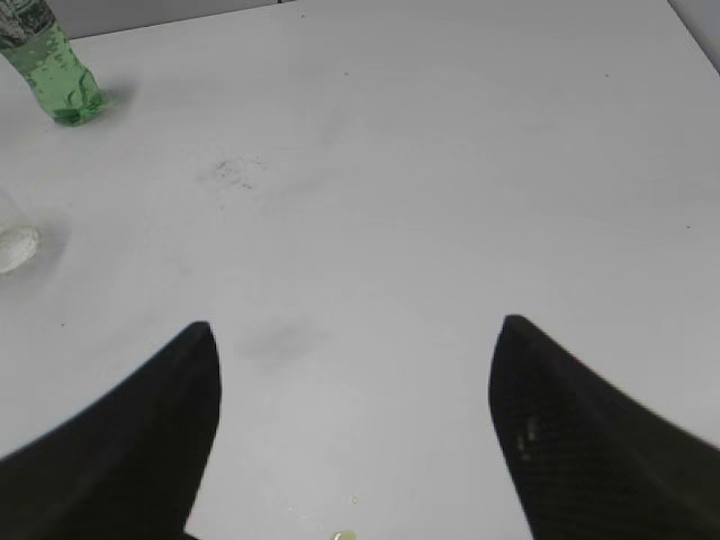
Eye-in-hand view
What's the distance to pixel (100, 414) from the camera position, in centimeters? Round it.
8

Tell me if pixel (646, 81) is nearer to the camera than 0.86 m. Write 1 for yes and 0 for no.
1

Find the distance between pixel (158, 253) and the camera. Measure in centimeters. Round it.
44

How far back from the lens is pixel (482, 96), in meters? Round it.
0.50

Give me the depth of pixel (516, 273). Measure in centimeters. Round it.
38

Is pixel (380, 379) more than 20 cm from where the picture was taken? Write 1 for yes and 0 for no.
1

